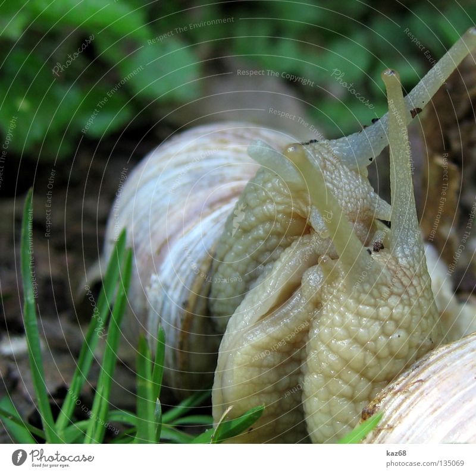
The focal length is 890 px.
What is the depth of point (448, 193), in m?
0.155
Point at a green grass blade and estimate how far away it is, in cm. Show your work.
Location: (34, 328)
Opposite edges: (29, 191), (49, 442)
Span in pixels = sqrt((49 - 29)**2 + (442 - 191)**2) = 252 px
Actual span ~ 3.3 cm
Depth = focal length * actual span / span in pixels = 890 * 3.3 / 252 = 11.7 cm
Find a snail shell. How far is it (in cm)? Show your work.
Location: (182, 238)
Opposite edges: (166, 381), (202, 126)
Span in pixels = sqrt((202 - 166)**2 + (381 - 126)**2) = 258 px
Actual span ~ 3.9 cm
Depth = focal length * actual span / span in pixels = 890 * 3.9 / 258 = 13.5 cm
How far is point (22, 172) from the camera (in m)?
0.173
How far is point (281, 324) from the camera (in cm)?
11.6
